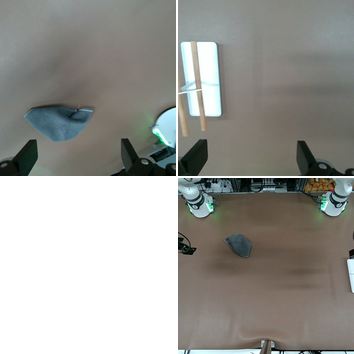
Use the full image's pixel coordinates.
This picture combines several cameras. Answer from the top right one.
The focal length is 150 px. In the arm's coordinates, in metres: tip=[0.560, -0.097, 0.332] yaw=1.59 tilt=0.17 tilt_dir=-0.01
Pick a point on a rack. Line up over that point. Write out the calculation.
Rack: at (209, 74)
Spot straight below the gripper: (259, 85)
Gap right in the image ≈ -0.154 m
Gap up in the image ≈ 0.038 m
Image right, in the arm's axes = (cos(yaw), sin(yaw)) = (cos(1.59), sin(1.59)) = (-0.019, 1.000)
Image up, in the arm's axes = (-sin(yaw), cos(yaw)) = (-1.000, -0.019)
Move = gap right × image right + gap up × image up = -0.154 × (-0.019, 1.000) + 0.038 × (-1.000, -0.019) = (-0.035, -0.155) m
Goal = tip + move = (0.560, -0.097) + (-0.035, -0.155) = (0.525, -0.252) m
Length of the move = √((-0.035)² + (-0.155)²) = 0.159 m
Lined up before the move (within 0.02 m)? 0.159 ≥ 0.02, so no
